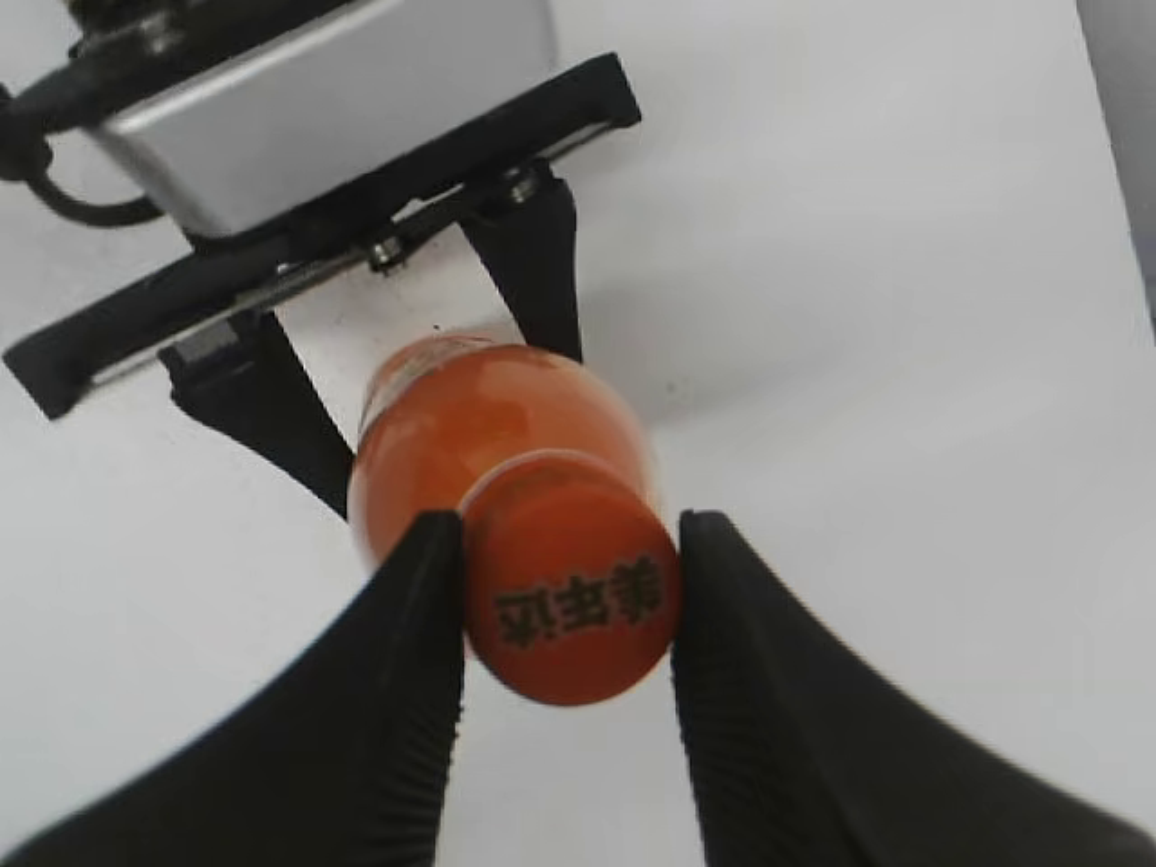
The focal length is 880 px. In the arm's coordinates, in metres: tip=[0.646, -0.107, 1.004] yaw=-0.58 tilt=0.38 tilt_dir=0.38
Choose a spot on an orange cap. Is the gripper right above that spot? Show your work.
Orange cap: at (569, 604)
Spot straight below the gripper: (573, 585)
Error right in the picture ≈ -0.002 m
Error up in the picture ≈ 0.000 m
Picture right, in the arm's axes = (cos(yaw), sin(yaw)) = (cos(-0.58), sin(-0.58)) = (0.836, -0.548)
Picture up, in the arm's axes = (-sin(yaw), cos(yaw)) = (0.548, 0.836)
Move = error right · picture right + error up · picture up = -0.002 · (0.836, -0.548) + 0.000 · (0.548, 0.836) = (-0.002, 0.001) m
Target = tip + move = (0.646, -0.107) + (-0.002, 0.001) = (0.644, -0.106) m
Distance to move = √((-0.002)² + 0.001²) = 0.002 m
Lined up (within 0.02 m)? 0.002 < 0.02, so yes
